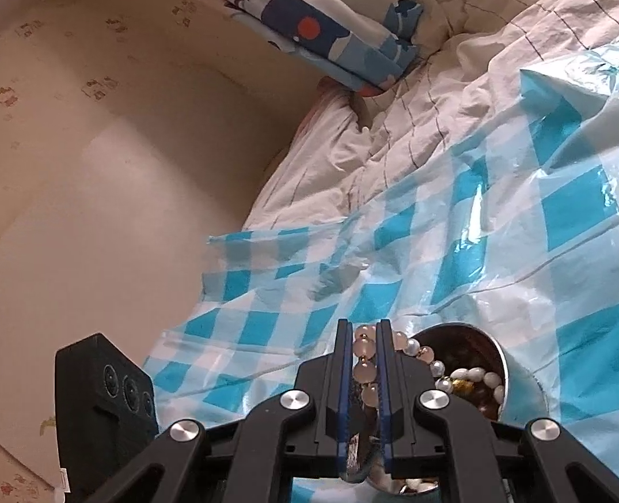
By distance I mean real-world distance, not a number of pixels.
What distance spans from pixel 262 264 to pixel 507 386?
1.698 feet

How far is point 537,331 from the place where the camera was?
0.544ft

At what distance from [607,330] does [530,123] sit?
0.773ft

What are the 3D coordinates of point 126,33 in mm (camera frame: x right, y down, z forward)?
(-758, -831, 1062)

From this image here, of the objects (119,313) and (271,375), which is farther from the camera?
(119,313)

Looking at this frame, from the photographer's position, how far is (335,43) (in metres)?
0.72

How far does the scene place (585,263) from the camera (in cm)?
15.5

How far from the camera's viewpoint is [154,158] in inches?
37.78

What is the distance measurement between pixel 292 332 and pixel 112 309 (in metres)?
0.55

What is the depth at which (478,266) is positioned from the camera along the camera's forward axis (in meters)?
0.24

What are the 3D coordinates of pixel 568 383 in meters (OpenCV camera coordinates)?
(0.124, 0.067, 0.131)

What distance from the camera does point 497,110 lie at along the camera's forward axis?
343 millimetres

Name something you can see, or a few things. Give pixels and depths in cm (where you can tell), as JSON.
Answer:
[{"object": "pink bead strand", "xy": [364, 369]}, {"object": "blue cartoon-print pillow", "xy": [328, 38], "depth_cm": 72.0}, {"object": "tin", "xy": [501, 366], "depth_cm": 13.7}]

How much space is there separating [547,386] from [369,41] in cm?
77.9

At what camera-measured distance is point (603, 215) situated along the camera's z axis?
6.19 inches

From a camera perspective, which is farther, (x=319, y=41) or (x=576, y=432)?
(x=319, y=41)

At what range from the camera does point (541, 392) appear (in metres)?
0.14
